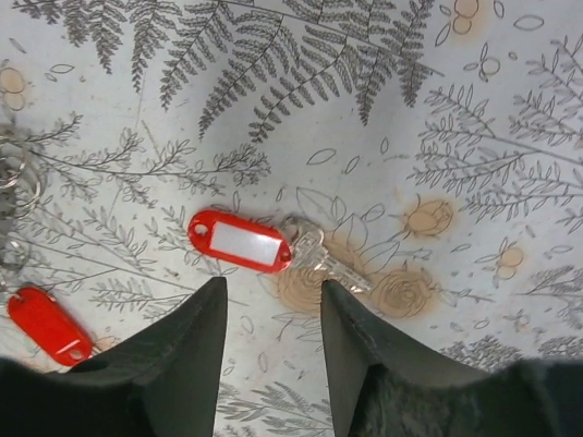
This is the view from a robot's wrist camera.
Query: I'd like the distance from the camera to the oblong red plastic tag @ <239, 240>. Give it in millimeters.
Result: approximately 190 mm
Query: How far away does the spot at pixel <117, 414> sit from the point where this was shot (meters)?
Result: approximately 0.048 m
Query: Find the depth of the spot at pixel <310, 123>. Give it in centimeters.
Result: approximately 17.5 cm
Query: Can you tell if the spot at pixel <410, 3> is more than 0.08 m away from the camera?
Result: yes
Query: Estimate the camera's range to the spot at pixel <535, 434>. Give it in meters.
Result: approximately 0.032 m
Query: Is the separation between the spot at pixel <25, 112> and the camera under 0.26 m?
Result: yes
